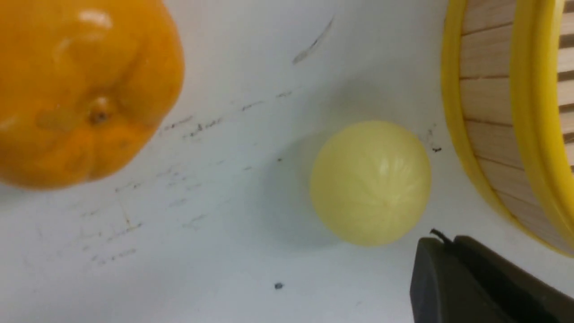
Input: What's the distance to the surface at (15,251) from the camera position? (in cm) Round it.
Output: roughly 19 centimetres
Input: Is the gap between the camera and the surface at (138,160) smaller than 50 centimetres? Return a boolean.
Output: true
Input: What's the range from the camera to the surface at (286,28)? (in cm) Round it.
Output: roughly 18 centimetres
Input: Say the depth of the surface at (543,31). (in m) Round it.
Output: roughly 0.13 metres
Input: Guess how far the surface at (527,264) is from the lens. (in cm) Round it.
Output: roughly 22 centimetres
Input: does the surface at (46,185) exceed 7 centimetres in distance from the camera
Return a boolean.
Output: true
